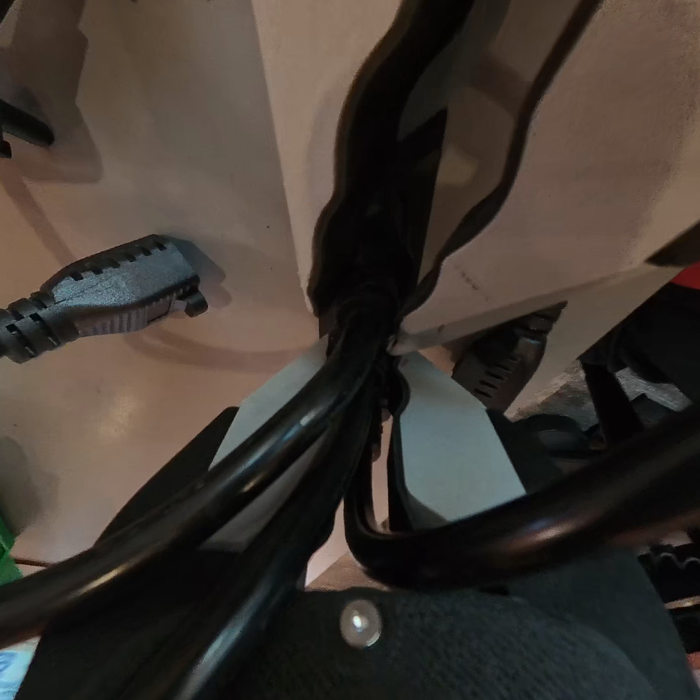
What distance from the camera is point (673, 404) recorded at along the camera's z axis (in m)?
1.022

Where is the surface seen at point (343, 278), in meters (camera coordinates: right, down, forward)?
(-0.001, -0.018, 0.097)

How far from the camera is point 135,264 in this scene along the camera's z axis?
0.135 m

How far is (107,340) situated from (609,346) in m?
0.421

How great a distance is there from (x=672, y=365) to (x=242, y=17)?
356 mm

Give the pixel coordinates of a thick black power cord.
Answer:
(539, 532)

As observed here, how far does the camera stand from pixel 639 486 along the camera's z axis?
1.51 inches

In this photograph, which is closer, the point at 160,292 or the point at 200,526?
the point at 200,526

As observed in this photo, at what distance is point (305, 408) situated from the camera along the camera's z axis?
6.4 centimetres

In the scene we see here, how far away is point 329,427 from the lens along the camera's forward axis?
7.4cm

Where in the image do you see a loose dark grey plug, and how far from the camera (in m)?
(119, 285), 0.130 m

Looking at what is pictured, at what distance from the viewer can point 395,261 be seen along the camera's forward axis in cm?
10.1

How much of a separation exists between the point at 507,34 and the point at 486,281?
0.101m

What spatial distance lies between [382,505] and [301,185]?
0.925 feet

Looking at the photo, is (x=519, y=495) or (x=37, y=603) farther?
(x=519, y=495)

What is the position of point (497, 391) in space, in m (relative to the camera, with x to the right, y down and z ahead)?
(0.071, 0.020, 0.168)

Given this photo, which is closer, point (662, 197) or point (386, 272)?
point (662, 197)

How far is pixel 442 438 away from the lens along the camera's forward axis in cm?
8.3

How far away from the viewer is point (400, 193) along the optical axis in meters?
0.107
